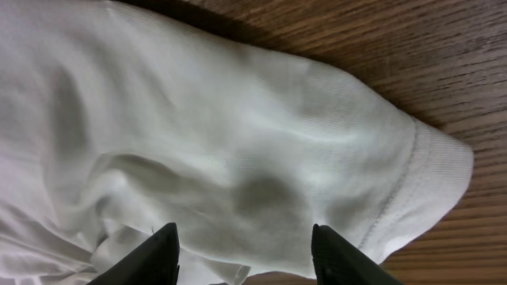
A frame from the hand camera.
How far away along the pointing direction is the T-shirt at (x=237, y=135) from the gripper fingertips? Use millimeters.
20

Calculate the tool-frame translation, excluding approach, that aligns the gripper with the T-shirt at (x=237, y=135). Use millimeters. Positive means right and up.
[-5, 32]

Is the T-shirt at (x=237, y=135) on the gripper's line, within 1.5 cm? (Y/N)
N

